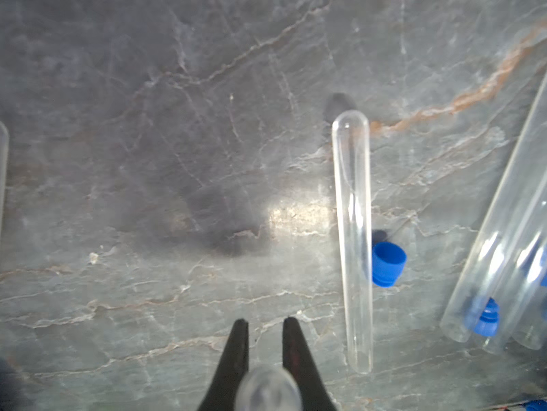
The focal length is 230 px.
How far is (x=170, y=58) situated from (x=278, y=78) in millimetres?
38

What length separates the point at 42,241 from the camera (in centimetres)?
9.4

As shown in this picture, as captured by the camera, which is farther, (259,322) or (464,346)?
(464,346)

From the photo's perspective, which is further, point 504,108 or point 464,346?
point 464,346

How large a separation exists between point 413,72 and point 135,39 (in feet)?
0.331

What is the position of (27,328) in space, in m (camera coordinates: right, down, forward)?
(-0.127, 0.059, 0.111)

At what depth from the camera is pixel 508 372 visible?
0.689ft

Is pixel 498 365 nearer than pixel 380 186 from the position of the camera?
No

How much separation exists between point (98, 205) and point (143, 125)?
1.51 inches

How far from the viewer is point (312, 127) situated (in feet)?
0.308

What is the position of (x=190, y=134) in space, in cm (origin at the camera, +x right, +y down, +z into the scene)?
(-3.2, -2.6, 8.7)

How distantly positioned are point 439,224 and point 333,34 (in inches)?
4.05

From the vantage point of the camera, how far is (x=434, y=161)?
0.110 metres

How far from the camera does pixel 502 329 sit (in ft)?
0.582

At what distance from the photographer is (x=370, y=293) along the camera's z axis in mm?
134

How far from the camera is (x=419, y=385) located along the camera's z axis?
0.196m

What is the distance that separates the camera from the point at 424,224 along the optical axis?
0.410ft
